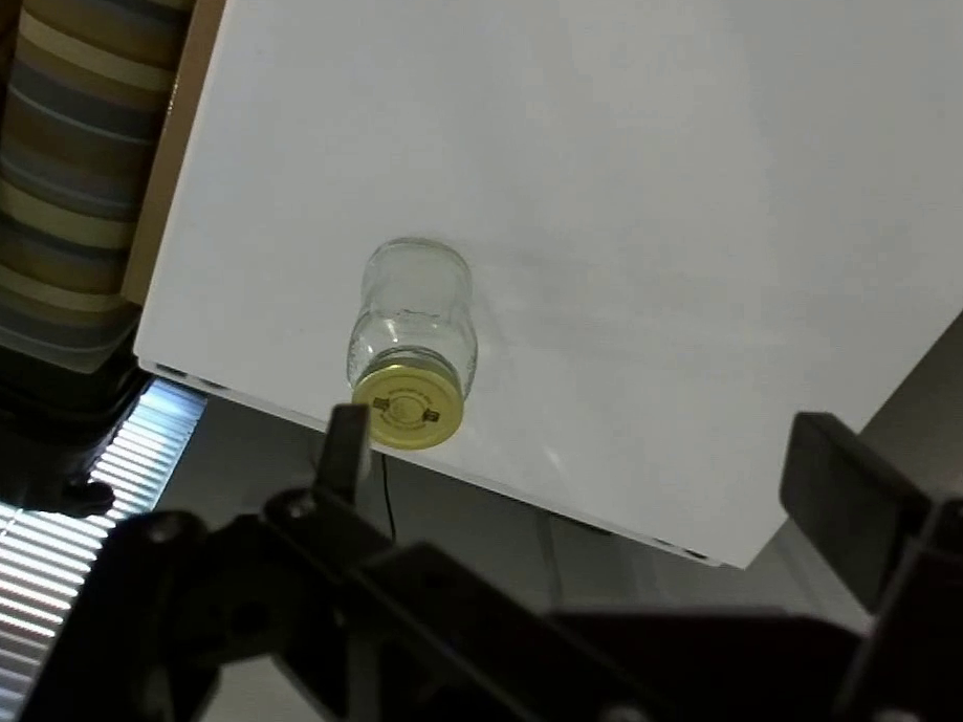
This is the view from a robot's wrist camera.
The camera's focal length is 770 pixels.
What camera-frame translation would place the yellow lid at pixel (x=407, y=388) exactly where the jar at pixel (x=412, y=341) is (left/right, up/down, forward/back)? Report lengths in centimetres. 0.3 right, 2.7 up and 0.7 forward
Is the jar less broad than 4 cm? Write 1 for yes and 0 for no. 0
